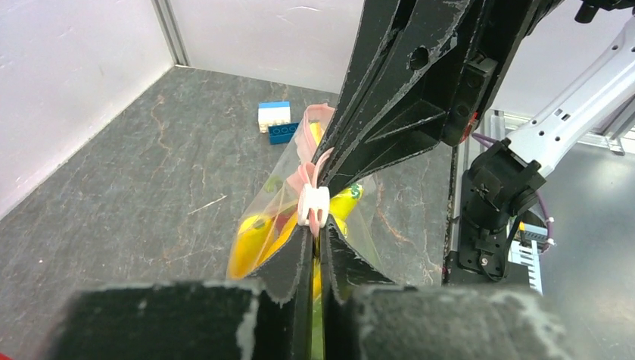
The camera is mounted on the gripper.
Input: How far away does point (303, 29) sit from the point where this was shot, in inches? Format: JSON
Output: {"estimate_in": 28.2}
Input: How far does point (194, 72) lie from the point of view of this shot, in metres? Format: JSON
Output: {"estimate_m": 0.821}
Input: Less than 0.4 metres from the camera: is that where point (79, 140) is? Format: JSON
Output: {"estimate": false}
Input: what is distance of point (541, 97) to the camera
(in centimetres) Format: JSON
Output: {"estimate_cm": 66.7}
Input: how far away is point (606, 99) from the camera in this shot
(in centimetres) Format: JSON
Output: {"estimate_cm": 36.3}
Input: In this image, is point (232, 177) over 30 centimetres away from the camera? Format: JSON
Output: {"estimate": true}
